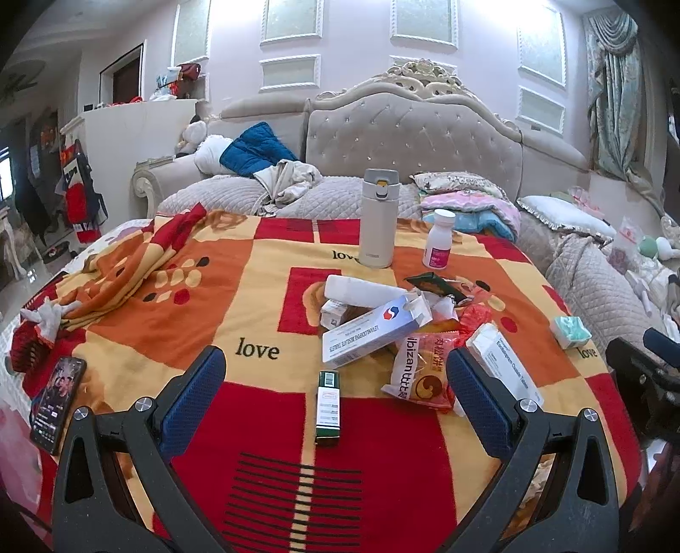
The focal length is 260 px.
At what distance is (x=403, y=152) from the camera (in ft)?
4.73

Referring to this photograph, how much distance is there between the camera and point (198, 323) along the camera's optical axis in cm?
32.7

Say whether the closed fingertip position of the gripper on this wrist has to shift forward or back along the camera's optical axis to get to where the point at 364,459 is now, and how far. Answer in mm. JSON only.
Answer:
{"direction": "forward", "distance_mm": 65}

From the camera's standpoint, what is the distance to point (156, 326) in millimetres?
306

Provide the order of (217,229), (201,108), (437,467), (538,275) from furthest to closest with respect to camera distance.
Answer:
(201,108), (217,229), (538,275), (437,467)

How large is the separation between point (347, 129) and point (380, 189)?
1330mm

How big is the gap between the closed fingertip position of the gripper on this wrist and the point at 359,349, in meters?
0.14

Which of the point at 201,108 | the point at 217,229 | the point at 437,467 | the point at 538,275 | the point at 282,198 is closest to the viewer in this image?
the point at 437,467

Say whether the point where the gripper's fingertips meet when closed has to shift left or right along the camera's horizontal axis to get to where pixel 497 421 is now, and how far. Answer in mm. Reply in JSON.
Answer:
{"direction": "right", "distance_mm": 52}

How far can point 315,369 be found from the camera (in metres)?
0.29

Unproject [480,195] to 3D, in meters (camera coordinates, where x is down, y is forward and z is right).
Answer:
(-0.373, 1.011, 0.650)

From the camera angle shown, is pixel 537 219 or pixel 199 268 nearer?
pixel 199 268

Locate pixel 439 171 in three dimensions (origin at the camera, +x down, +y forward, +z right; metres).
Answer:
(-0.665, 1.445, 0.640)

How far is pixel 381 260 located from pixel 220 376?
1.267 ft

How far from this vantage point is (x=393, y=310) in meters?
0.28

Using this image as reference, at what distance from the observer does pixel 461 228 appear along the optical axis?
102.1 cm

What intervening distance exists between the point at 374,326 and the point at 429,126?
1.53 meters

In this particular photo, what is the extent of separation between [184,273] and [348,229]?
373mm

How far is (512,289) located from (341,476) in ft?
1.43

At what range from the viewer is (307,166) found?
4.391 feet

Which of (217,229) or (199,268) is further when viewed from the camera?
(217,229)

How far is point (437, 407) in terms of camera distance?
0.770 feet

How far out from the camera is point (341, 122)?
57.04 inches

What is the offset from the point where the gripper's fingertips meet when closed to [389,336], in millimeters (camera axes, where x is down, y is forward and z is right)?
(24, 127, 53)

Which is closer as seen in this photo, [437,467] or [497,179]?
[437,467]

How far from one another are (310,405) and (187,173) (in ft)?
5.85

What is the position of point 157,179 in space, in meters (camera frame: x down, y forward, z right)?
(-0.596, 1.225, -1.082)
